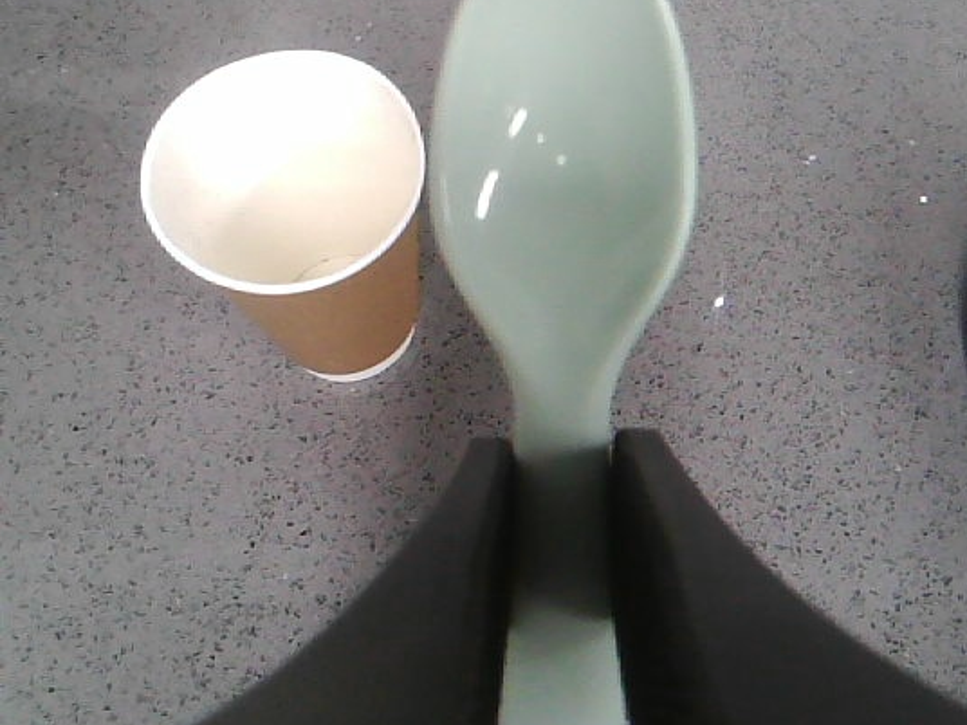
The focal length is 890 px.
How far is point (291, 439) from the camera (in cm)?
36.7
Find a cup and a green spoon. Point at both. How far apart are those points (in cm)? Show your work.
Cup: at (282, 168), depth ≈ 33.3 cm
Green spoon: at (563, 165), depth ≈ 14.3 cm
Offset across the image ≈ 10.6 cm
Depth offset = 33.3 − 14.3 = 19.0 cm
Total distance = √(offset across the image² + depth offset²) = √(10.6² + 19.0²) = 21.8 cm
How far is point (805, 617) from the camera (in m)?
0.076
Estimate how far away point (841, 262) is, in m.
0.419
